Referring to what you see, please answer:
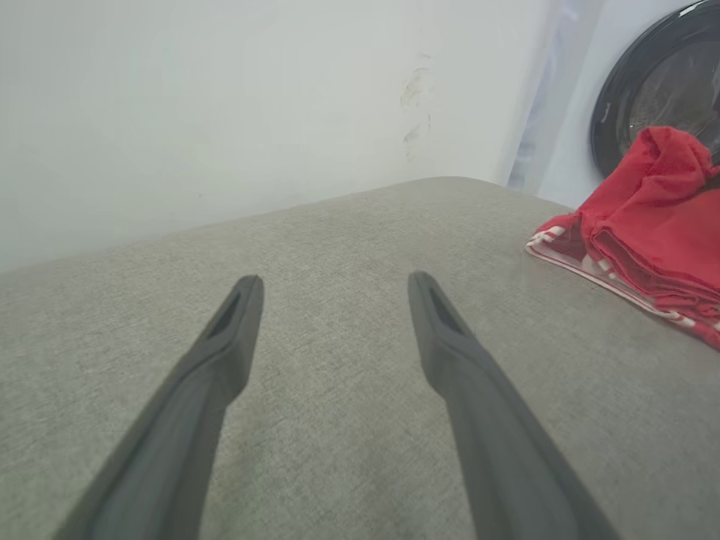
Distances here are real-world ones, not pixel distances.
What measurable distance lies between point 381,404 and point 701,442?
0.551 ft

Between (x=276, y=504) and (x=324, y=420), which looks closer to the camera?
(x=276, y=504)

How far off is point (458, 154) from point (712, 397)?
2.456 feet

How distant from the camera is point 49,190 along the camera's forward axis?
0.383 meters

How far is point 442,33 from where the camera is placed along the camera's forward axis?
0.674 m

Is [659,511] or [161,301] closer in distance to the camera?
[659,511]

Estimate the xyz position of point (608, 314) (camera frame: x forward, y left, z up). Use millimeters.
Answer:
(268, -182, -32)

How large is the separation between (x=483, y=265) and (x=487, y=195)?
0.220m

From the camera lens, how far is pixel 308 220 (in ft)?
1.214

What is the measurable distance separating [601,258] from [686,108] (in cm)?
90.5

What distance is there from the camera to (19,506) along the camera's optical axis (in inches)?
4.81

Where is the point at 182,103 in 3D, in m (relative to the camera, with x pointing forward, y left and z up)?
(0.437, 0.216, 0.205)

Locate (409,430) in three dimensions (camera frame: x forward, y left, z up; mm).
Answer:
(168, -23, -72)

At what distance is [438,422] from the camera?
172mm

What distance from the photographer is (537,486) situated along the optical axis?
2.13 inches

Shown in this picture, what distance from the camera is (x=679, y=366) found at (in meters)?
0.232

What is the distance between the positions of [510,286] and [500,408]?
23.8 centimetres

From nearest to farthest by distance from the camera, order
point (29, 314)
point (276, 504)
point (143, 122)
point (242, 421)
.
point (276, 504) → point (242, 421) → point (29, 314) → point (143, 122)

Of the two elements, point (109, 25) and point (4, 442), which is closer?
point (4, 442)

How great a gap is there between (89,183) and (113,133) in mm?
63

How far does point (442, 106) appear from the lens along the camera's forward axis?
76.0cm

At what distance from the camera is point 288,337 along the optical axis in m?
0.210

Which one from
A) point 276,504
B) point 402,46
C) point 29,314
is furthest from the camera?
point 402,46
